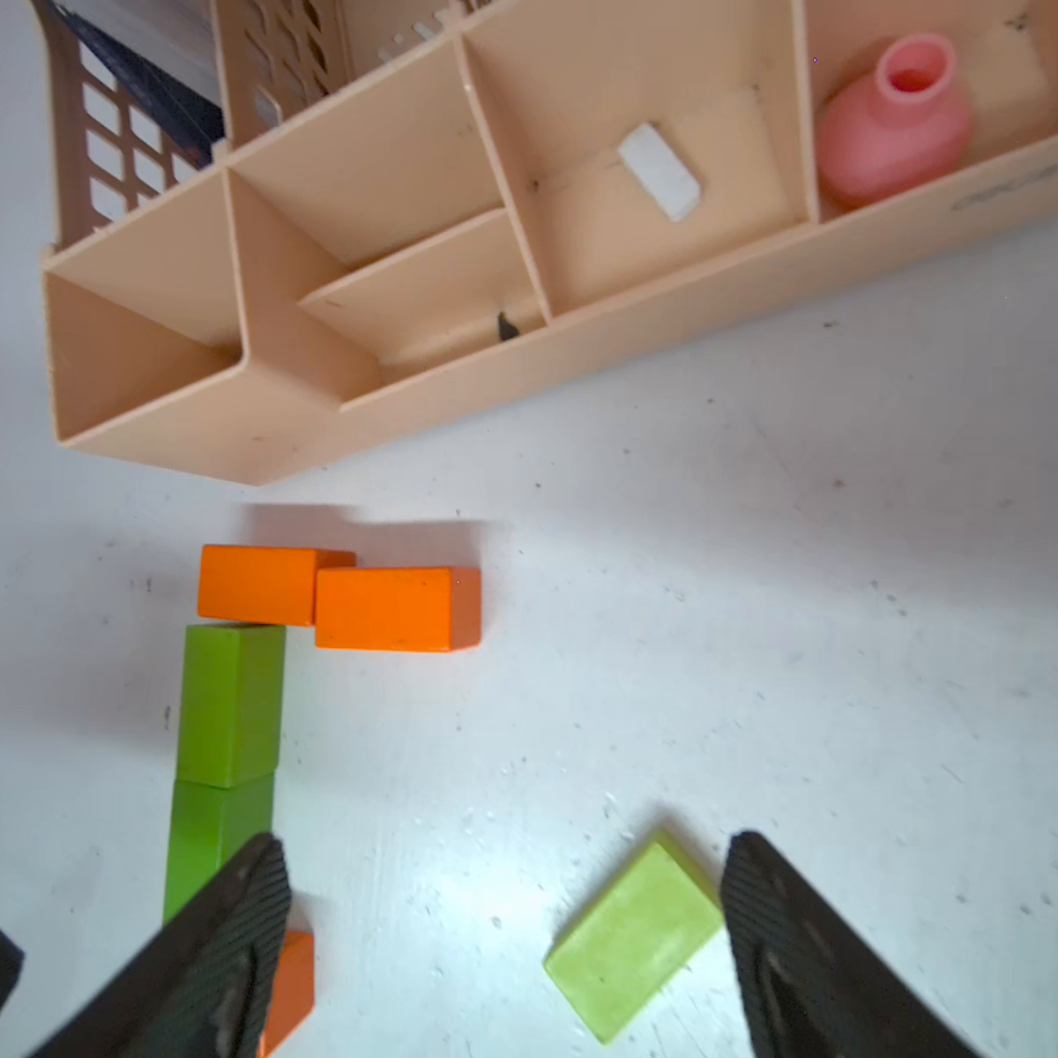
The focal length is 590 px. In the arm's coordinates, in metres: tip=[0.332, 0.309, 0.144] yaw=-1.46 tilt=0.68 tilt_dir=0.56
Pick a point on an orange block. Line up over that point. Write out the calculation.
Orange block: pixel (378, 607)
Where the gripper would land: (637, 727)
Error right in the picture ≈ -0.091 m
Error up in the picture ≈ 0.040 m
Picture right, in the arm's axes = (cos(yaw), sin(yaw)) = (cos(-1.46), sin(-1.46)) = (0.111, -0.994)
Picture up, in the arm's axes = (-sin(yaw), cos(yaw)) = (0.994, 0.111)
Move = error right × picture right + error up × picture up = -0.091 × (0.111, -0.994) + 0.040 × (0.994, 0.111) = (0.030, 0.095) m
Target = tip + move = (0.332, 0.309) + (0.030, 0.095) = (0.362, 0.404) m
Length of the move = √(0.030² + 0.095²) = 0.100 m
Lined up to begin with (within 0.02 m)? 0.100 ≥ 0.02, so no
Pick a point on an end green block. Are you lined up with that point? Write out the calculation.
End green block: pixel (219, 817)
Where the gripper would land: (637, 727)
Error right in the picture ≈ -0.164 m
Error up in the picture ≈ -0.039 m
Picture right, in the arm's axes = (cos(yaw), sin(yaw)) = (cos(-1.46), sin(-1.46)) = (0.111, -0.994)
Picture up, in the arm's axes = (-sin(yaw), cos(yaw)) = (0.994, 0.111)
Move = error right × picture right + error up × picture up = -0.164 × (0.111, -0.994) + (-0.039) × (0.994, 0.111) = (-0.057, 0.159) m
Target = tip + move = (0.332, 0.309) + (-0.057, 0.159) = (0.275, 0.468) m
Length of the move = √((-0.057)² + 0.159²) = 0.169 m
Lined up (within 0.02 m)? 0.169 ≥ 0.02, so no
